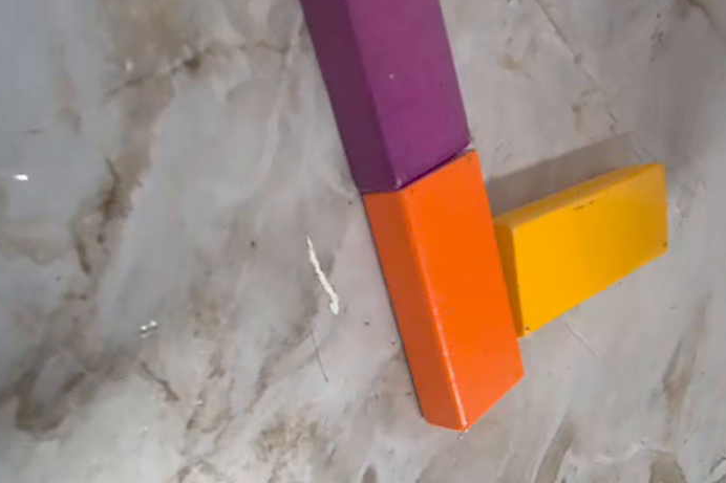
true length of the long orange block @ <430, 221>: 5.9 centimeters.
the long orange block @ <430, 221> distance from lens: 16.5 centimeters.
